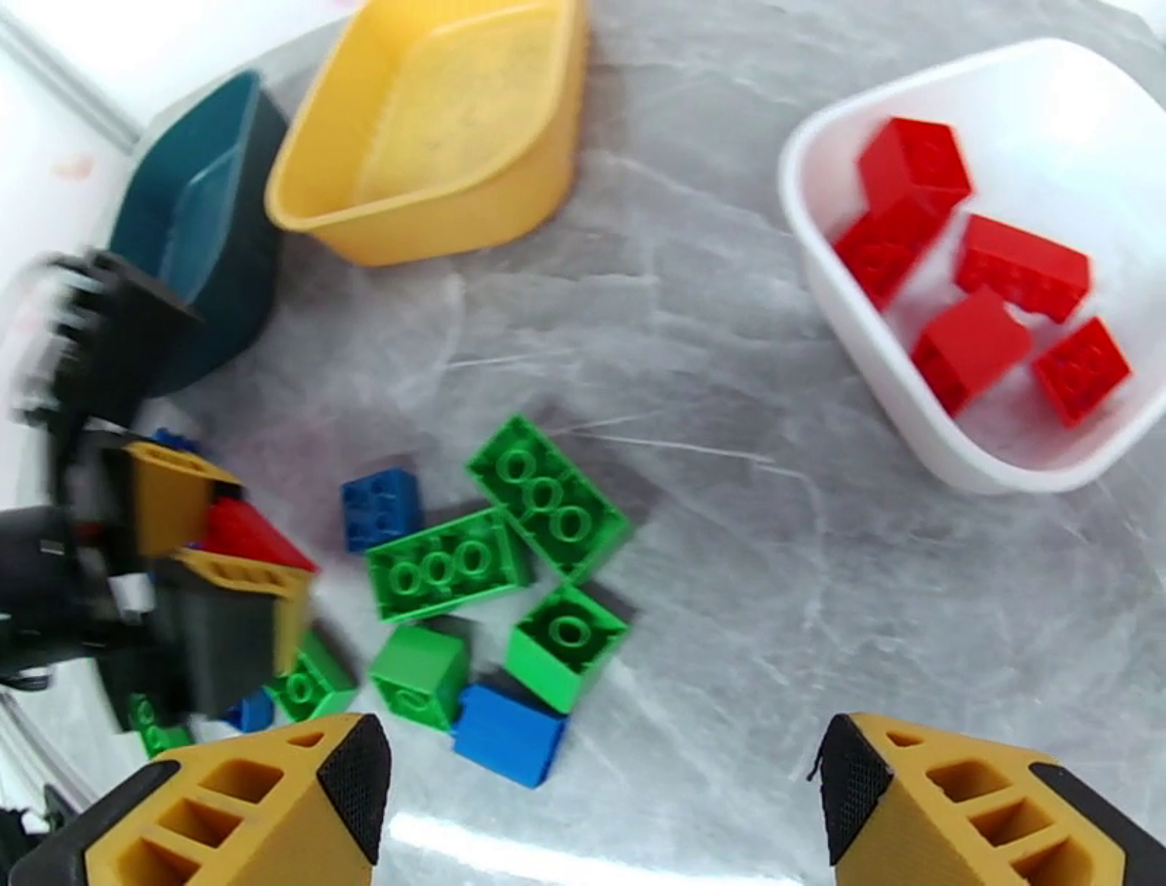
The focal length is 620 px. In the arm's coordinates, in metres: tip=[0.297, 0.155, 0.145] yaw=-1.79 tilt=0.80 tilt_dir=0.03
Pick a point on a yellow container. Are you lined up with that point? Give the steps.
Yellow container: pixel (439, 130)
Spot straight below the gripper: (694, 681)
Gap right in the picture ≈ -0.134 m
Gap up in the picture ≈ 0.302 m
Picture right, in the arm's axes = (cos(yaw), sin(yaw)) = (cos(-1.79), sin(-1.79)) = (-0.217, -0.976)
Picture up, in the arm's axes = (-sin(yaw), cos(yaw)) = (0.976, -0.217)
Move = gap right · picture right + gap up · picture up = -0.134 · (-0.217, -0.976) + 0.302 · (0.976, -0.217) = (0.324, 0.065) m
Target = tip + move = (0.297, 0.155) + (0.324, 0.065) = (0.621, 0.220) m
Length of the move = √(0.324² + 0.065²) = 0.330 m
Lined up (within 0.02 m)? 0.330 ≥ 0.02, so no
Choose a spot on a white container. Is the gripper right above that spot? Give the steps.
White container: pixel (907, 389)
Spot straight below the gripper: (694, 681)
Gap right in the picture ≈ 0.074 m
Gap up in the picture ≈ 0.085 m
Picture right, in the arm's axes = (cos(yaw), sin(yaw)) = (cos(-1.79), sin(-1.79)) = (-0.217, -0.976)
Picture up, in the arm's axes = (-sin(yaw), cos(yaw)) = (0.976, -0.217)
Move = gap right · picture right + gap up · picture up = 0.074 · (-0.217, -0.976) + 0.085 · (0.976, -0.217) = (0.067, -0.091) m
Target = tip + move = (0.297, 0.155) + (0.067, -0.091) = (0.364, 0.064) m
Length of the move = √(0.067² + (-0.091)²) = 0.113 m
Lined up (within 0.02 m)? 0.113 ≥ 0.02, so no
